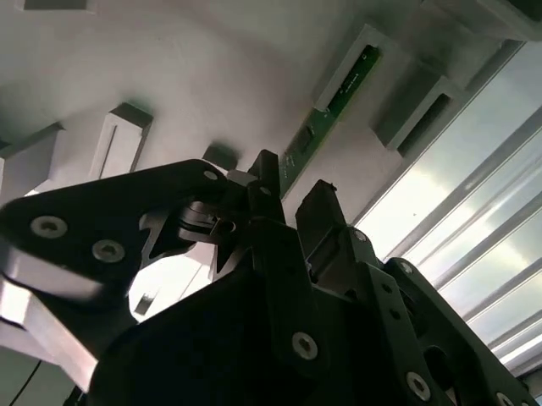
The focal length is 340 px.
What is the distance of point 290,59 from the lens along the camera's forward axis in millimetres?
147

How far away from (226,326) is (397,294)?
50mm

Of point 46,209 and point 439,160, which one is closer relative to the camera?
point 46,209

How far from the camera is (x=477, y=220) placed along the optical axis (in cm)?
19.4

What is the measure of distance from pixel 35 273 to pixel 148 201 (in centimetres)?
3.2

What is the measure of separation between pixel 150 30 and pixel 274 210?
0.098m

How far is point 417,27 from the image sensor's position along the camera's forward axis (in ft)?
0.452

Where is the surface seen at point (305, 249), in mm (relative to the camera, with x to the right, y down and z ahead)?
(14, 20, 136)

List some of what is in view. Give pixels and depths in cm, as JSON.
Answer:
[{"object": "green stick", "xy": [334, 101], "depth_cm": 13.8}]

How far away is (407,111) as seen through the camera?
139 millimetres

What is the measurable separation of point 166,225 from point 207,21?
0.092 meters

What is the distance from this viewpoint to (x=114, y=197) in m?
0.085

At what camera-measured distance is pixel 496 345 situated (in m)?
0.250

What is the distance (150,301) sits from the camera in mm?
247

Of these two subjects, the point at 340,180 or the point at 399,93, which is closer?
the point at 399,93

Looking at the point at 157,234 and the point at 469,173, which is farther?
the point at 469,173

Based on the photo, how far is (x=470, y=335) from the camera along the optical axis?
9.7 cm

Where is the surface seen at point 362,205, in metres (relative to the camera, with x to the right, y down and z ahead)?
(0.051, 0.003, 0.185)
